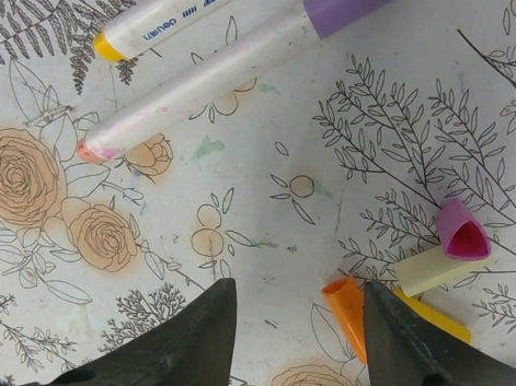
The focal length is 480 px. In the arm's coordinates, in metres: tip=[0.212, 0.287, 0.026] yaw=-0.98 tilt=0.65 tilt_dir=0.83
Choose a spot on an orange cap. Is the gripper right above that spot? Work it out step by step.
Orange cap: pixel (343, 296)
Going straight down, the gripper lands at: (310, 265)
Gap right in the picture ≈ 0.013 m
Gap up in the picture ≈ -0.008 m
Picture right, in the arm's axes = (cos(yaw), sin(yaw)) = (cos(-0.98), sin(-0.98)) = (0.557, -0.830)
Picture up, in the arm's axes = (-sin(yaw), cos(yaw)) = (0.830, 0.557)
Move = gap right × picture right + gap up × picture up = 0.013 × (0.557, -0.830) + (-0.008) × (0.830, 0.557) = (0.001, -0.015) m
Goal = tip + move = (0.212, 0.287) + (0.001, -0.015) = (0.213, 0.272) m
Length of the move = √(0.001² + (-0.015)²) = 0.015 m
Lined up (within 0.02 m)? 0.015 < 0.02, so yes
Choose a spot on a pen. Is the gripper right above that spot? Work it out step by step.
Pen: pixel (240, 70)
Going straight down, the gripper lands at: (310, 265)
Gap right in the picture ≈ -0.021 m
Gap up in the picture ≈ 0.067 m
Picture right, in the arm's axes = (cos(yaw), sin(yaw)) = (cos(-0.98), sin(-0.98)) = (0.557, -0.830)
Picture up, in the arm's axes = (-sin(yaw), cos(yaw)) = (0.830, 0.557)
Move = gap right × picture right + gap up × picture up = -0.021 × (0.557, -0.830) + 0.067 × (0.830, 0.557) = (0.044, 0.055) m
Goal = tip + move = (0.212, 0.287) + (0.044, 0.055) = (0.256, 0.342) m
Length of the move = √(0.044² + 0.055²) = 0.070 m
Lined up (within 0.02 m)? 0.070 ≥ 0.02, so no
